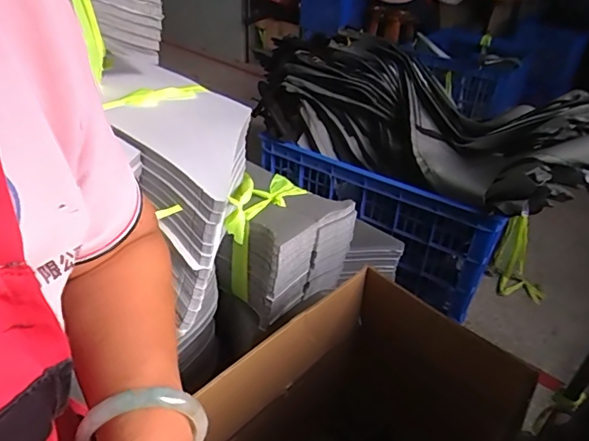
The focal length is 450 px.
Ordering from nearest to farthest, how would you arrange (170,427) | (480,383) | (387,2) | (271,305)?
1. (170,427)
2. (480,383)
3. (271,305)
4. (387,2)

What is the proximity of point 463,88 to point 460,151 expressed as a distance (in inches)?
44.45

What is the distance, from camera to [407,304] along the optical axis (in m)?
0.818

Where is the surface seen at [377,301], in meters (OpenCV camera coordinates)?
(0.165, 0.161, 0.874)

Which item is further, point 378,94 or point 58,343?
point 378,94

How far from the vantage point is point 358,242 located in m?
1.193

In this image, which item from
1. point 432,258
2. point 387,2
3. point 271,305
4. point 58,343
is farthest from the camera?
point 387,2

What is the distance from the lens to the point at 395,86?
142.0cm

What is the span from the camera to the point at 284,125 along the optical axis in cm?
145.2

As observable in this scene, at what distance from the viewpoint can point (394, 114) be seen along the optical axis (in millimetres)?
1428

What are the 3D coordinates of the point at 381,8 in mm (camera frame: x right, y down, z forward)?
(506, -1226, 2565)

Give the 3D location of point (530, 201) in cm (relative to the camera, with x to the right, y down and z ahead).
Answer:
(60.1, -4.8, 109.9)

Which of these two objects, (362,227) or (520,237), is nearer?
(362,227)

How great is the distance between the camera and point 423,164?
1.283m

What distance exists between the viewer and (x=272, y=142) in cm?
148.6

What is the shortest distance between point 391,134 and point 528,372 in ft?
3.008

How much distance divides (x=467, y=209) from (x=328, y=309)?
587 millimetres

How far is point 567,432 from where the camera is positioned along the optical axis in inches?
35.16

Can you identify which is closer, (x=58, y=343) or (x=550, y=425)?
(x=58, y=343)

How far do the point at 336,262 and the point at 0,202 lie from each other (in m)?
0.916

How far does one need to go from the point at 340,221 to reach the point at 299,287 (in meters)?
0.171

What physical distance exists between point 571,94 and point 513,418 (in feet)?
3.335

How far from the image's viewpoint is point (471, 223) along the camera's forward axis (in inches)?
47.54
